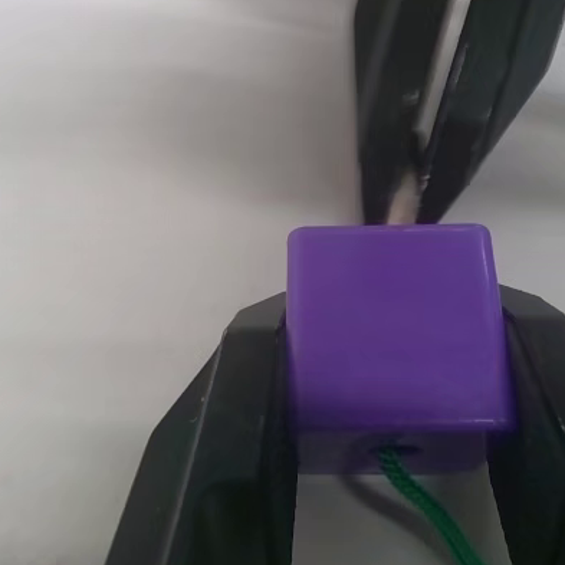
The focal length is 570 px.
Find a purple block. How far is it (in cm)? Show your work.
Position in the image: (397, 342)
Endpoints: (288, 331), (503, 327)
Apparent size = √((503 − 288)² + (331 − 327)²) = 215 px
Real size ≈ 2.9 cm
Depth = focal length × real size ÷ apparent size = 570 × 2.9 ÷ 215 = 7.7 cm
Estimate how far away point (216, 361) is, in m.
0.07
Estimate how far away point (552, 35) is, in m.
0.09
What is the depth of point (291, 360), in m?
0.07
